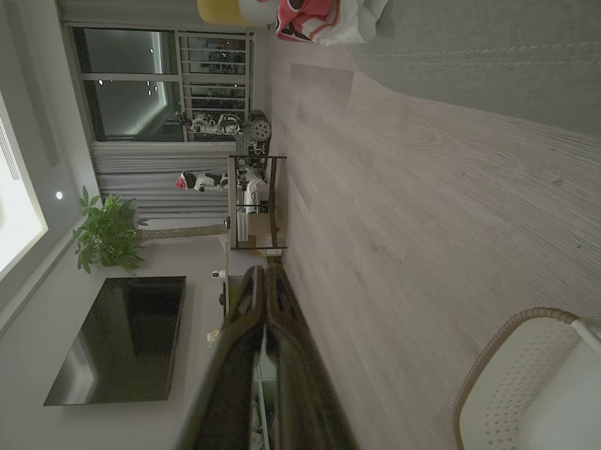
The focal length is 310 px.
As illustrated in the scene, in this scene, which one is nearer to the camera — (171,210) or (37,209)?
(37,209)

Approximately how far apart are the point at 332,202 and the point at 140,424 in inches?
78.11

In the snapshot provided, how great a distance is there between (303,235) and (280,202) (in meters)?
0.829

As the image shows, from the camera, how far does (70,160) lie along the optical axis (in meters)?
3.646

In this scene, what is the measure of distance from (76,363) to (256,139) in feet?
8.540

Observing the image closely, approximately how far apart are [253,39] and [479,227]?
360.2 centimetres

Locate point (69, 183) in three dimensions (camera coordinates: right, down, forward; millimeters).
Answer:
(-2996, -543, 3733)

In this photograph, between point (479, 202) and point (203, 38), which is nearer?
point (479, 202)

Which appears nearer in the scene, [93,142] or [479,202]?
[479,202]

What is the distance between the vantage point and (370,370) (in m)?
1.166

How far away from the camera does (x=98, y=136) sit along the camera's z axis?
385.3cm

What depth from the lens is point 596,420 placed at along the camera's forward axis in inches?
15.88

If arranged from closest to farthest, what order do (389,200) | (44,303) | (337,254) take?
(389,200) → (337,254) → (44,303)

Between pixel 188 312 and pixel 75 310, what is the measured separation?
44.03 inches

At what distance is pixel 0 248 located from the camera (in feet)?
9.067

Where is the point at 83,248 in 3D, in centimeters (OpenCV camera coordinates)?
(-250.5, 27.6, 334.5)

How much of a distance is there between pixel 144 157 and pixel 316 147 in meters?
2.871

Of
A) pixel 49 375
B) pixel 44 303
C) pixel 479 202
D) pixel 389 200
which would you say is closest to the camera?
pixel 479 202

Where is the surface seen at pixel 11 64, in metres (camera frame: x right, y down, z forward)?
(-2.948, -1.656, 2.803)

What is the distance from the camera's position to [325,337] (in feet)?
5.539

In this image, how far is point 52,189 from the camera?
3.414 meters

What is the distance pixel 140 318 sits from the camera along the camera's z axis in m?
2.653

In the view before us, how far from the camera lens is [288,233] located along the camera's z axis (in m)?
2.560
